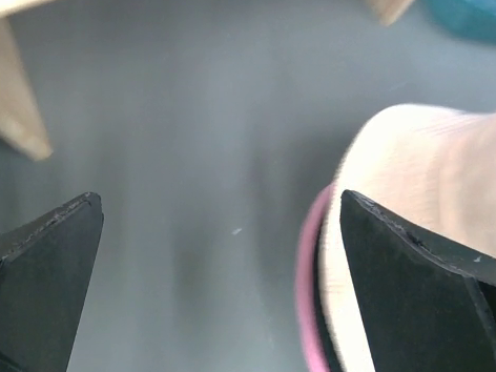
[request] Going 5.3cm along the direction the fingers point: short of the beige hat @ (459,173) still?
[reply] No.
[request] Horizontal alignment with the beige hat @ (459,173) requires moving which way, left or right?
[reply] right
